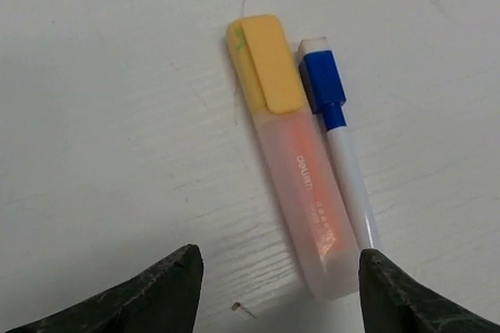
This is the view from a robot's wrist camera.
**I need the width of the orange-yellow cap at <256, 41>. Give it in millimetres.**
22

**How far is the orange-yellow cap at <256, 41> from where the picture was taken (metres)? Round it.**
0.17

